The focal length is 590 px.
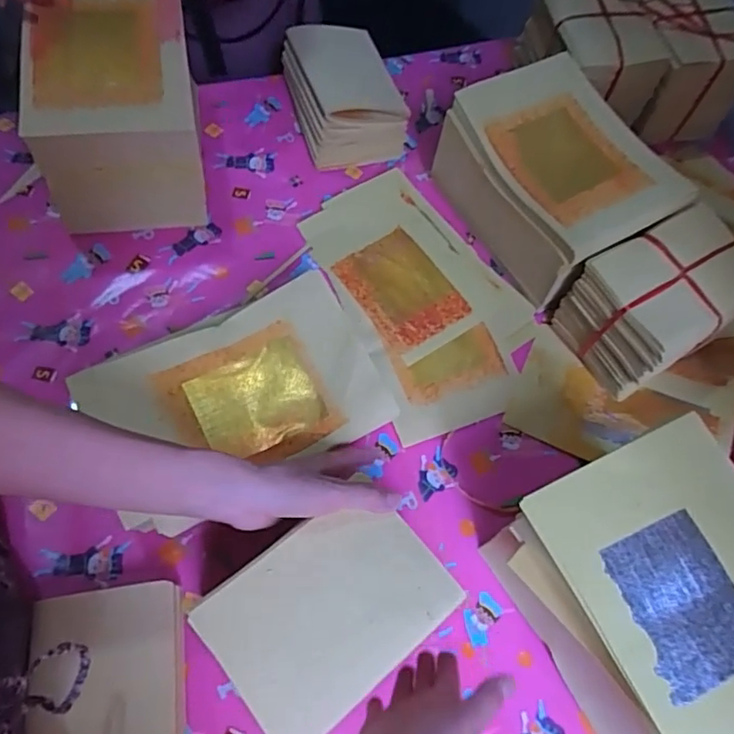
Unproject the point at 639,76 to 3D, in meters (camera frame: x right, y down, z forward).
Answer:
(0.328, -0.349, 0.708)

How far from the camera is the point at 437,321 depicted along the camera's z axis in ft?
2.22

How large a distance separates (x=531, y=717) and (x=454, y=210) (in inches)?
21.96

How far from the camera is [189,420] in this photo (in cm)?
52.6

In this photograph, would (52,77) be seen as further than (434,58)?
No

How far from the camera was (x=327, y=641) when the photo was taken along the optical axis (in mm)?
397

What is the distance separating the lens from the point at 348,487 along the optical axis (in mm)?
430

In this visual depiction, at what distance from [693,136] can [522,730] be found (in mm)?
760

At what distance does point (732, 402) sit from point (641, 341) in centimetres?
16.8

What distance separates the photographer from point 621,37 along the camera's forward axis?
0.70 m

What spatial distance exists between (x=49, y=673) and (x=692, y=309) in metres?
0.62

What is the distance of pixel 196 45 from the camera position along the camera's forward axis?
0.85 metres

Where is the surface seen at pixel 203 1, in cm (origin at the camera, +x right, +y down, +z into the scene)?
(-21.7, -48.5, 78.2)

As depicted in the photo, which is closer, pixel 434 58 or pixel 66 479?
pixel 66 479

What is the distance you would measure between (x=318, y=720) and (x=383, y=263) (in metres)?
0.48

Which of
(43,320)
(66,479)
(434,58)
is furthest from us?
(434,58)

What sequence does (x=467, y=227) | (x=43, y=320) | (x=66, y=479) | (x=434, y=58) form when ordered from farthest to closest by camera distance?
1. (x=434, y=58)
2. (x=467, y=227)
3. (x=43, y=320)
4. (x=66, y=479)

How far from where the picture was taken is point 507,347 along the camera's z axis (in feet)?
2.21

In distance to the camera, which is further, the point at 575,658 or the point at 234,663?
the point at 575,658

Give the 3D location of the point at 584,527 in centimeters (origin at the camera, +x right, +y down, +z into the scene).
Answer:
(16.1, 12.0, 43.8)

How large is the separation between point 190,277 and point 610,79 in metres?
0.55

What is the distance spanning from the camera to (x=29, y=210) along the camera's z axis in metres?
0.69

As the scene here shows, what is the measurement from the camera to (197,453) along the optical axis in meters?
0.40
